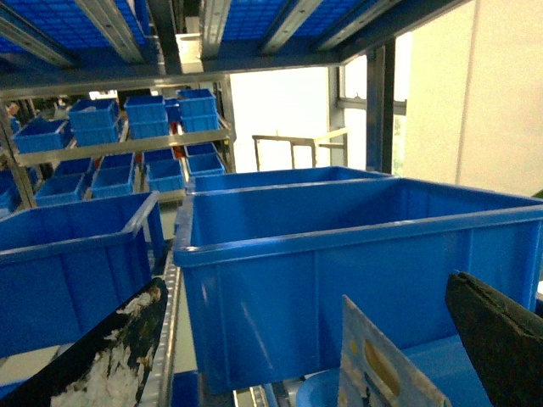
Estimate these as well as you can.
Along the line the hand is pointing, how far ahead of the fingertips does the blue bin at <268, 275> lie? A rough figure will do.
about 19 cm
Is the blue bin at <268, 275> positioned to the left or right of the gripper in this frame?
left
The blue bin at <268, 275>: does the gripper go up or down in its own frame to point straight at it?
down
